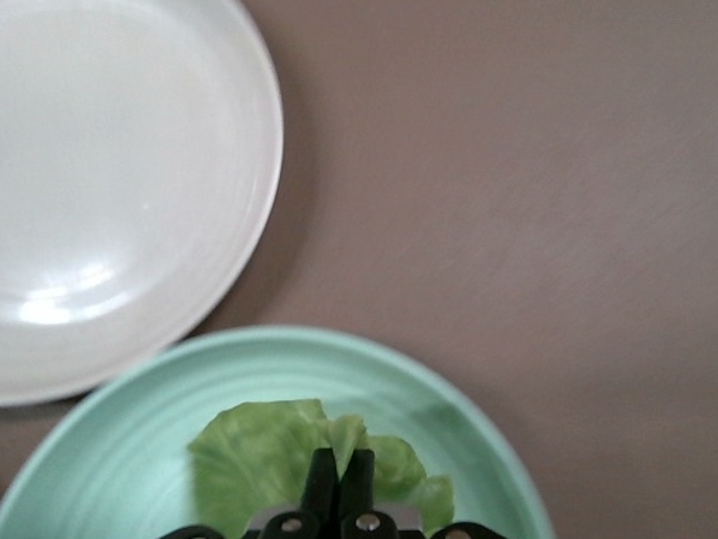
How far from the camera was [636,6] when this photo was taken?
25.7 centimetres

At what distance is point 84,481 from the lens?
19.5 centimetres

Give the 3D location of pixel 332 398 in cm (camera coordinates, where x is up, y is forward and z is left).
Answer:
(-4.9, 20.7, 1.0)

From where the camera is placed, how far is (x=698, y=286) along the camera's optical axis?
22.9 cm

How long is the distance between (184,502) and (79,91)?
0.576 feet

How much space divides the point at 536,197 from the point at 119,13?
198mm

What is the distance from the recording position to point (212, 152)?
231 millimetres

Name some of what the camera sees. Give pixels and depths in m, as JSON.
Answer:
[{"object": "mint plate", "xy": [93, 471], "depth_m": 0.196}, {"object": "leaf", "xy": [256, 451], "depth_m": 0.163}]

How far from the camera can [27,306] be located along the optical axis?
21.8 centimetres

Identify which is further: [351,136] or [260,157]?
[351,136]

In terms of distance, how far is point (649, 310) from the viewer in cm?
22.7

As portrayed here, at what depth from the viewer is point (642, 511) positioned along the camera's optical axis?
210 millimetres

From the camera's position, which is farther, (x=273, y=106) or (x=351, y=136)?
(x=351, y=136)

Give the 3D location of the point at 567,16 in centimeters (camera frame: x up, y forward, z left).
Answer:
(12.0, 25.6, -9.9)

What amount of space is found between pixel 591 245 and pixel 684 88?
92 millimetres

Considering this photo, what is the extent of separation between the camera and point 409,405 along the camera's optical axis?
0.20m

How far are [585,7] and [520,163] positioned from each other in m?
0.09

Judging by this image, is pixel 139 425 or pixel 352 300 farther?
pixel 352 300
